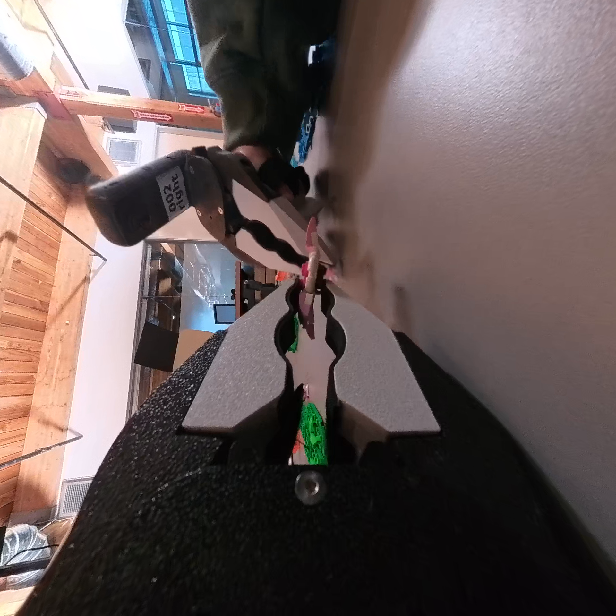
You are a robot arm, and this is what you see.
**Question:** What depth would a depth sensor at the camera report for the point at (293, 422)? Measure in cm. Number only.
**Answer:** 32.2

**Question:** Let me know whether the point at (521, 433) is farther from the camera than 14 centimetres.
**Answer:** No.

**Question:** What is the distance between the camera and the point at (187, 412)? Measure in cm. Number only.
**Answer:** 6.7

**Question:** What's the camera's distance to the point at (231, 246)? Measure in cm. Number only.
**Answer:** 25.4

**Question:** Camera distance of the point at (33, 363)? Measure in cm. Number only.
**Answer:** 320.2

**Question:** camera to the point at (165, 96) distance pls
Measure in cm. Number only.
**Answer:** 477.5

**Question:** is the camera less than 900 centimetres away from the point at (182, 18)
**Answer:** Yes.

